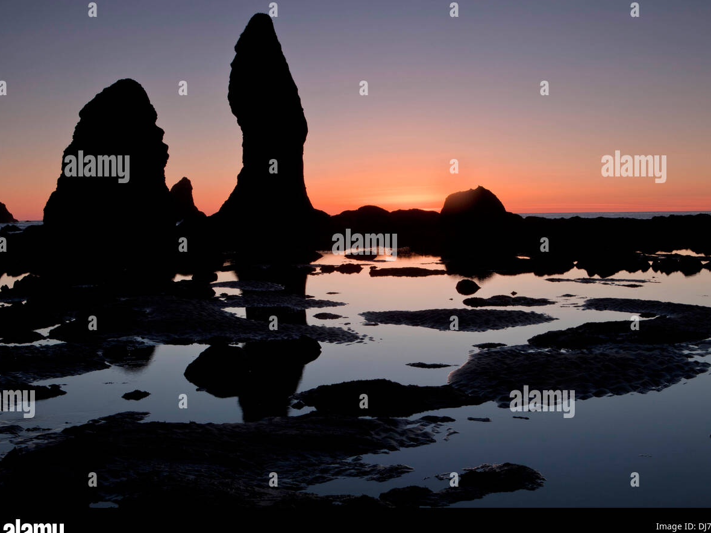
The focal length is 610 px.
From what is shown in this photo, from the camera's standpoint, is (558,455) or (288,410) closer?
(558,455)

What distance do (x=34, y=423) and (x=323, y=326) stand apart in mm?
15866

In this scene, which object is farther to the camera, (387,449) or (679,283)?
(679,283)

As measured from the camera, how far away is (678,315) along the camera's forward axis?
98.5 feet

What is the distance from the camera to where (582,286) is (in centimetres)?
4484

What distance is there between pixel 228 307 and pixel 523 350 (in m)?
17.7

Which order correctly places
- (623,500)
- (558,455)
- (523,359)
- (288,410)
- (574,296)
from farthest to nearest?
1. (574,296)
2. (523,359)
3. (288,410)
4. (558,455)
5. (623,500)

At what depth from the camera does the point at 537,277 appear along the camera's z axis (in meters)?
52.2

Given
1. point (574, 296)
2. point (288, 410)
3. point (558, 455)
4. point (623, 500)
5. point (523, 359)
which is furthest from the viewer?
point (574, 296)

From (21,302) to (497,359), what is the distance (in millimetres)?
29104

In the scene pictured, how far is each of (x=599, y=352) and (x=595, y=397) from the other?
4.72m

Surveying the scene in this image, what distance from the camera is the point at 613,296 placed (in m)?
39.0

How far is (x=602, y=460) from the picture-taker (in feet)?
40.2

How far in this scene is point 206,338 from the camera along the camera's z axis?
2669cm

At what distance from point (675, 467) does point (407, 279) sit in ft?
131

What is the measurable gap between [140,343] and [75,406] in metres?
9.06

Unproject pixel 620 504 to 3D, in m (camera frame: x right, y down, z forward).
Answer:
(4.50, 4.04, 10.25)

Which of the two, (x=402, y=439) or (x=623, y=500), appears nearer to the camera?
(x=623, y=500)

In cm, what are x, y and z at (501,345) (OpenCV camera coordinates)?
(580, 315, 2421)

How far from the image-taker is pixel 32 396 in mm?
16969

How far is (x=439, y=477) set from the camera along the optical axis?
11.4 m

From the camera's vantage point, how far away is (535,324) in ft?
96.4

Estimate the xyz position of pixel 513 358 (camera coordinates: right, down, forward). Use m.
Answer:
(5.26, 3.07, 20.19)
